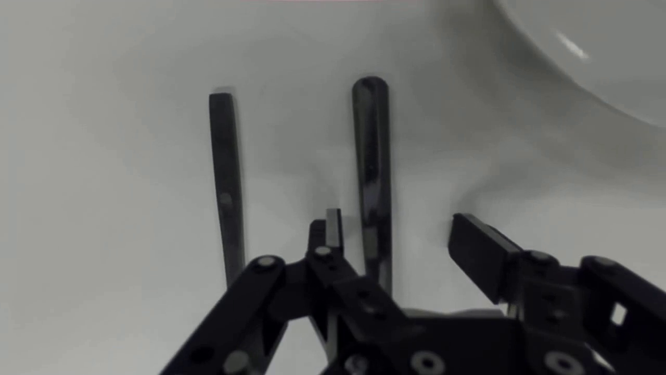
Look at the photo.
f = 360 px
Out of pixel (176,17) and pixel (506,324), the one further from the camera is pixel (176,17).
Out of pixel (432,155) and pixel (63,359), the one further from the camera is pixel (63,359).
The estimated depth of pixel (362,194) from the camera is 16 cm.
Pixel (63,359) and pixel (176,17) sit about 19 cm from each other.
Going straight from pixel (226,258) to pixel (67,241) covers 8 cm.
